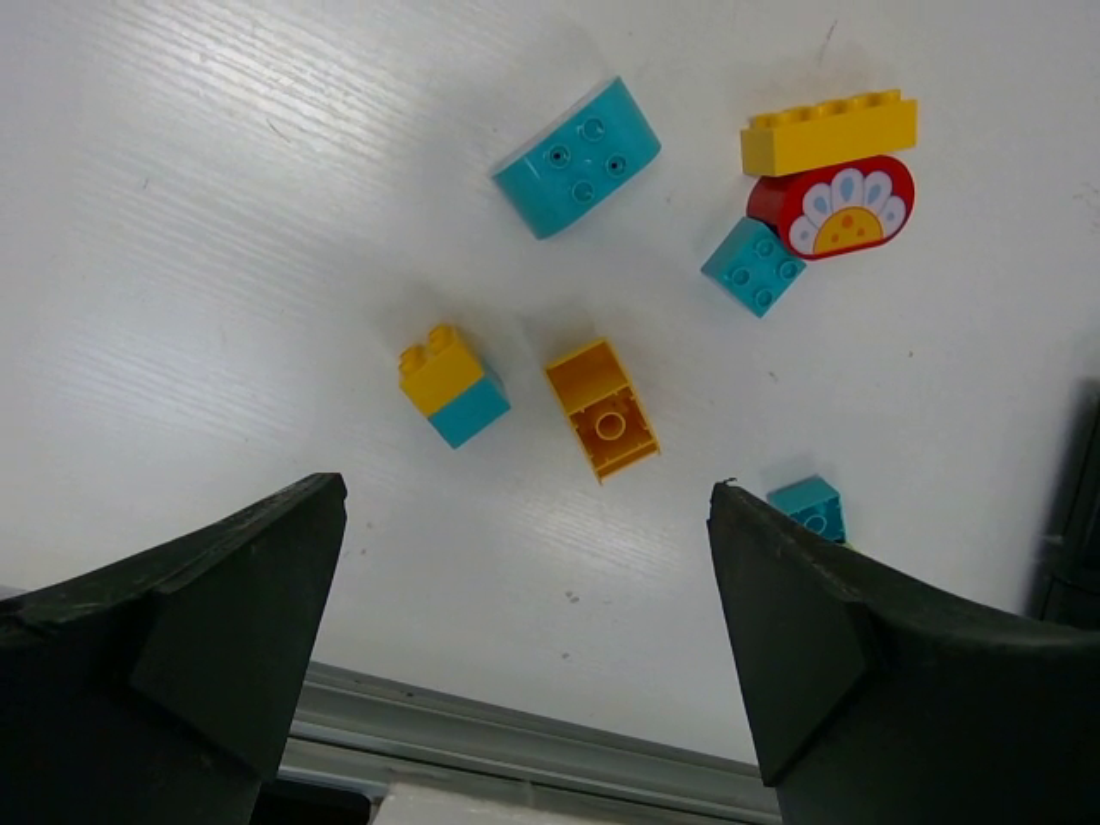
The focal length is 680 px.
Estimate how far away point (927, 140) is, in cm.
31.4
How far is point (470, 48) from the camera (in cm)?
26.9
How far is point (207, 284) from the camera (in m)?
0.284
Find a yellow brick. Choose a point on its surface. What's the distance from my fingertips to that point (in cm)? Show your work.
Where the fingertips would meet: at (522, 494), depth ≈ 14.9 cm
Yellow brick: at (868, 124), depth ≈ 27.6 cm
Forward = object depth - fingertip depth = 27.6 - 14.9 = 12.7 cm
Right of the fingertips ≈ 13.8 cm
Down from the fingertips ≈ -13.8 cm
Total distance = sqrt(forward^2 + right^2 + down^2) = sqrt(12.7^2 + 13.8^2 + (-13.8)^2) = 23.3 cm
